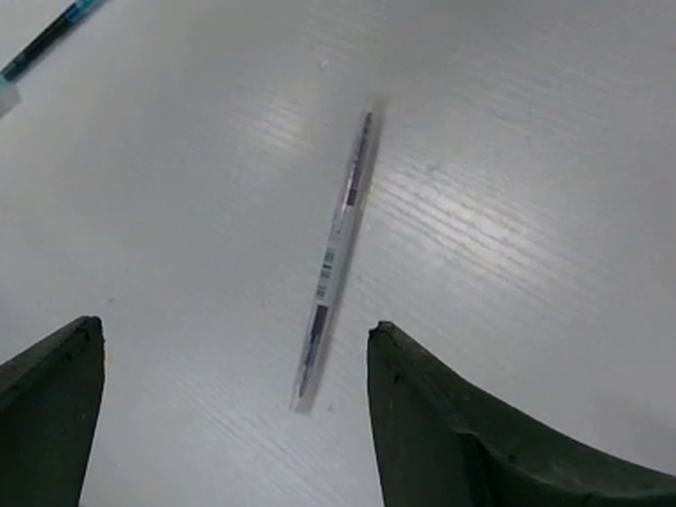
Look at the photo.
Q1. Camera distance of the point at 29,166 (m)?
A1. 0.427 meters

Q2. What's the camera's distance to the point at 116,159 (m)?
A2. 0.398 meters

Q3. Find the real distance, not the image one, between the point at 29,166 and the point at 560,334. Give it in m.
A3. 0.327 meters

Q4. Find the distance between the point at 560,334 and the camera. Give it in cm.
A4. 29.5 centimeters

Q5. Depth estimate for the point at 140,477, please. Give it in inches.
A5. 14.5 inches

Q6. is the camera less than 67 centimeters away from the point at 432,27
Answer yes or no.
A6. yes

